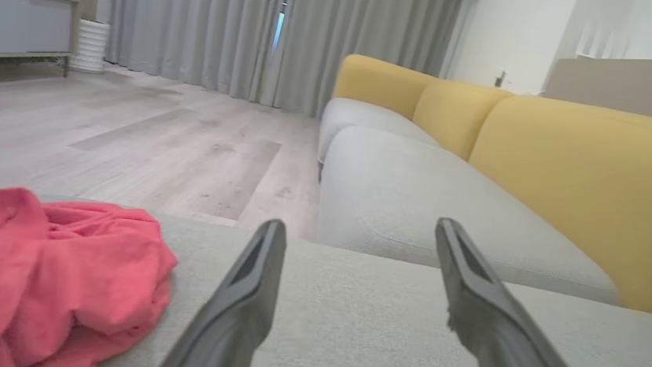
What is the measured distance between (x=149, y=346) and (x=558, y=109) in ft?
4.319

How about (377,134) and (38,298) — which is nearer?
(38,298)

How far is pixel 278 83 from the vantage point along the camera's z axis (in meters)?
3.620

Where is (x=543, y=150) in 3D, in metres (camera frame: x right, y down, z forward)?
(0.676, -0.103, 1.148)

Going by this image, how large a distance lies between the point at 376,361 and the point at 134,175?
1372 millimetres

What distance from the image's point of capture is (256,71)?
3584mm

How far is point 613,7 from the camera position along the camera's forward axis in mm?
1666

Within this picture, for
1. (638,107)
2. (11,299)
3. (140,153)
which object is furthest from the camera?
(140,153)

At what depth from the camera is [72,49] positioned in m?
2.559

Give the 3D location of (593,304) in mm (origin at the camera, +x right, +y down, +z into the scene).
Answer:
(367, 166, 486)

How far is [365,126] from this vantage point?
1614mm

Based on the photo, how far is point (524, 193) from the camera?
1.175m

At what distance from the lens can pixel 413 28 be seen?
3.488 m

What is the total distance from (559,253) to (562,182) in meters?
0.381

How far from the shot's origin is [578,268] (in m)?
0.688

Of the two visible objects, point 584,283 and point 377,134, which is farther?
point 377,134

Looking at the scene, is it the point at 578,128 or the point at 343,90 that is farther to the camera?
the point at 343,90

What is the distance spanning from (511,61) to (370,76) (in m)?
0.961

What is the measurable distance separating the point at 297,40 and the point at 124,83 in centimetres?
146.0

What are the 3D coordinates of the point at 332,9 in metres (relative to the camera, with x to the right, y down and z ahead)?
(0.062, -1.533, 3.452)

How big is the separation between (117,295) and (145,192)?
46.82 inches

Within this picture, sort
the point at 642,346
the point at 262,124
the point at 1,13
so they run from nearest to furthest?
the point at 642,346 → the point at 1,13 → the point at 262,124

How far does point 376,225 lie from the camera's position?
66.9 centimetres
